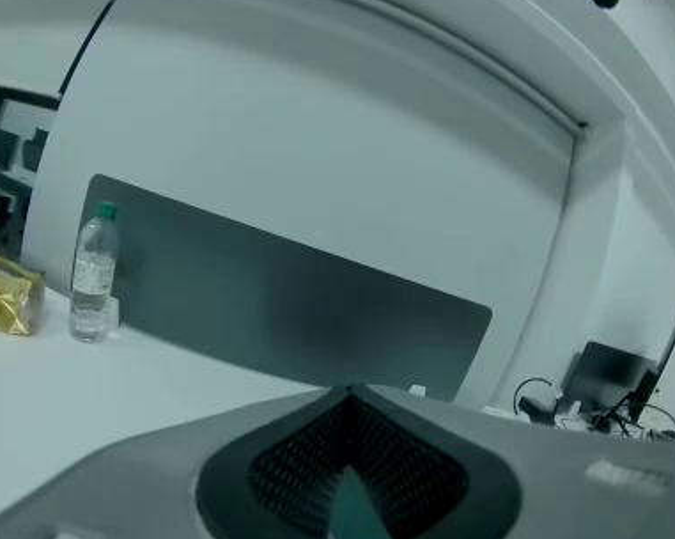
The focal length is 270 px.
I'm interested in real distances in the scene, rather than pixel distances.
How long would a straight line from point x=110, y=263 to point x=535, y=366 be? around 1.166 m
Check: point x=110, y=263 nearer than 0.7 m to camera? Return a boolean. true
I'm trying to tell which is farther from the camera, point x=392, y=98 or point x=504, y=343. point x=504, y=343
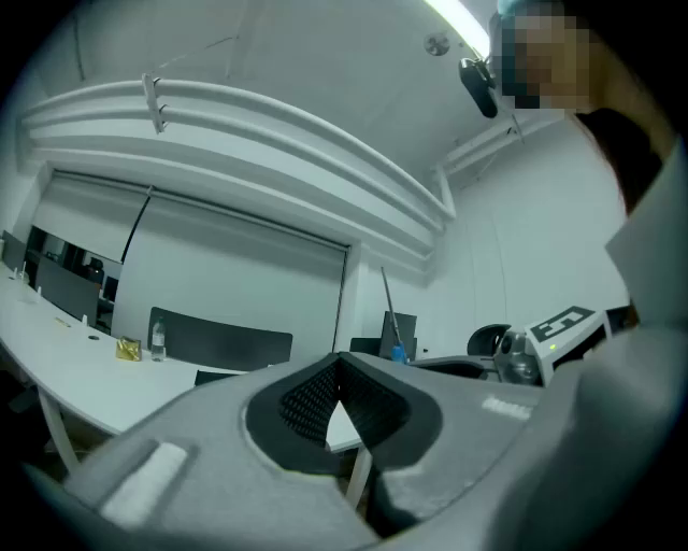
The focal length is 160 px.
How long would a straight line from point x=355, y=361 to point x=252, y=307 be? around 1.185 m
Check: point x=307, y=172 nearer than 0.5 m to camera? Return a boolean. false
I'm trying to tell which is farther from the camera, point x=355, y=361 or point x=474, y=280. point x=474, y=280
